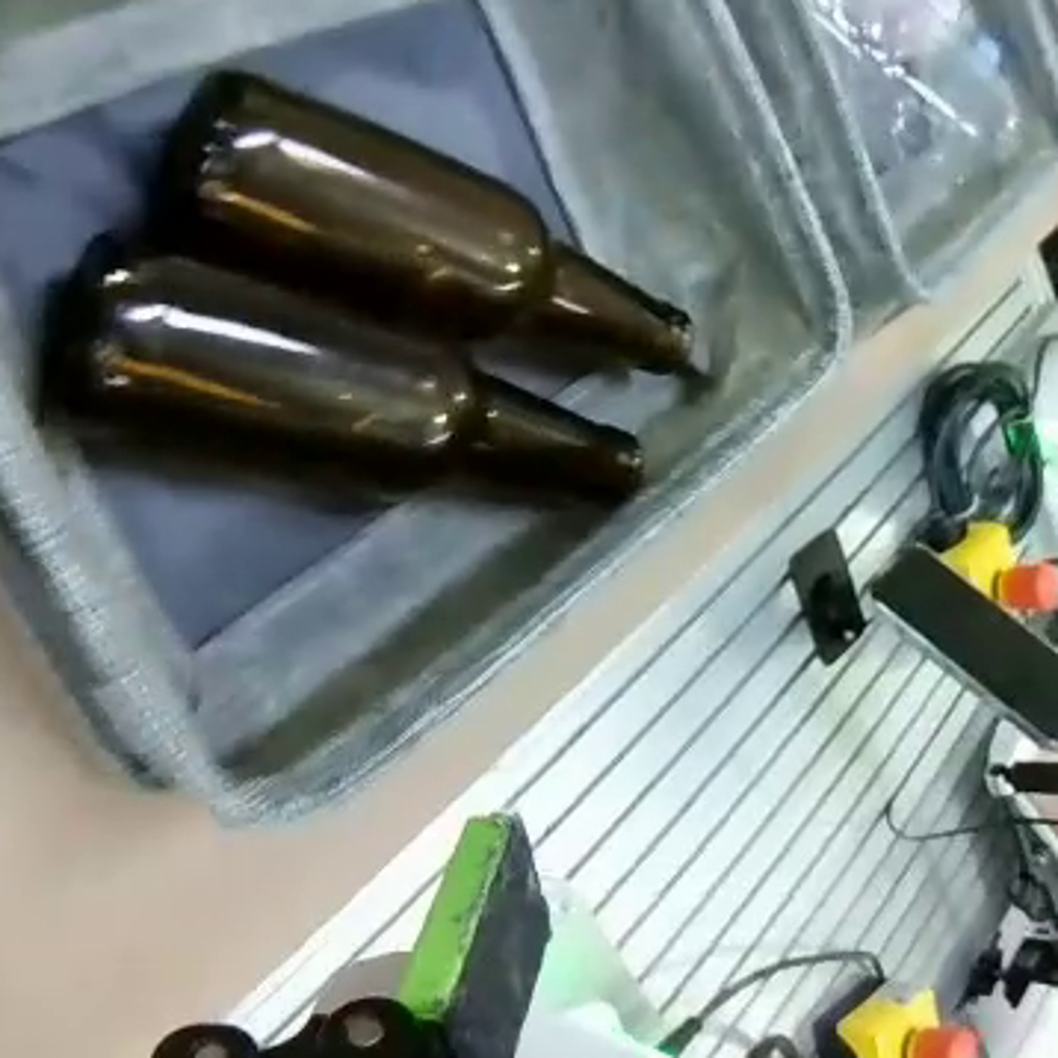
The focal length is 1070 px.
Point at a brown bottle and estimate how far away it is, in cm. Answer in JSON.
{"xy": [285, 184], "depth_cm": 27.0}
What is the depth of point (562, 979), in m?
0.55
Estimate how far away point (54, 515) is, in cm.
19.6
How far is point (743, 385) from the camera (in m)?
0.41
